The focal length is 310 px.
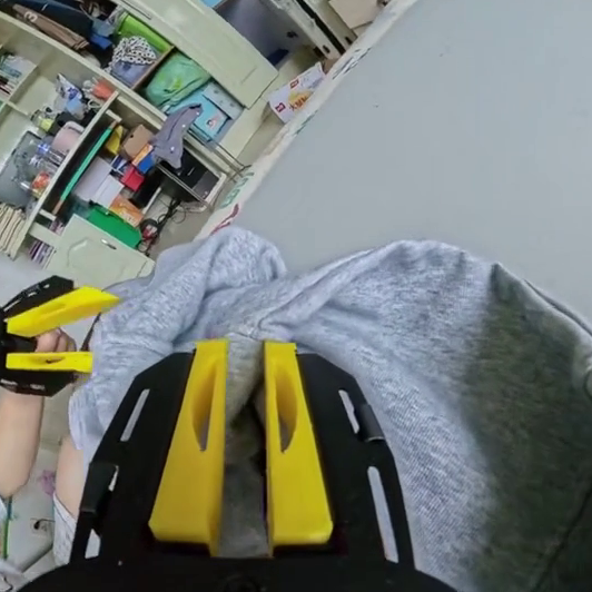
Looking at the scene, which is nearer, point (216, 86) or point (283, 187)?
point (283, 187)

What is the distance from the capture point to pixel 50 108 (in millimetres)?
1737

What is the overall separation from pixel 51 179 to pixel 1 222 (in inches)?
17.39

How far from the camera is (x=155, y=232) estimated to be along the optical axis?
2596mm

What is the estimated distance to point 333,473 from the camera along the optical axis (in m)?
0.066

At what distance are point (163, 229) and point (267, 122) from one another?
130.2cm

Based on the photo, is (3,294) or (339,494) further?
(3,294)

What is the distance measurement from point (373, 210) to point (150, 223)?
2.700 meters

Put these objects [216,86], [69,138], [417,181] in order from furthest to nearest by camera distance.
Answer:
[216,86] > [69,138] > [417,181]

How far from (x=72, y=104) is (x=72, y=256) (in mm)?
1158

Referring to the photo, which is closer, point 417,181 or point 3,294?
point 417,181

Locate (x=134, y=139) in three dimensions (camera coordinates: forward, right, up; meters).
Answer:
(1.912, -1.085, 1.155)

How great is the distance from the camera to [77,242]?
6.039 ft

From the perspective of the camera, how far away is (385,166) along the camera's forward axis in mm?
280

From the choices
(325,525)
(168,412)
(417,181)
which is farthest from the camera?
(417,181)

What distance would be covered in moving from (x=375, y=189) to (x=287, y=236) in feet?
0.321

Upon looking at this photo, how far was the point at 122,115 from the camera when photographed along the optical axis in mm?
1849

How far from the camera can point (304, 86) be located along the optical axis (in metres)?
1.756

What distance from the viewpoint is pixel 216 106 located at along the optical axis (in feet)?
7.125

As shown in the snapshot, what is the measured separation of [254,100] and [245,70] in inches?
9.96

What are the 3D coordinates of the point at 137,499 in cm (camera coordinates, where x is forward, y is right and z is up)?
(5.3, -3.4, -4.4)

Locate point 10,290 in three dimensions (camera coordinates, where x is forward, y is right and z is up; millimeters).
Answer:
(1783, -2178, 143)

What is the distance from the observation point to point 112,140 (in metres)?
1.966
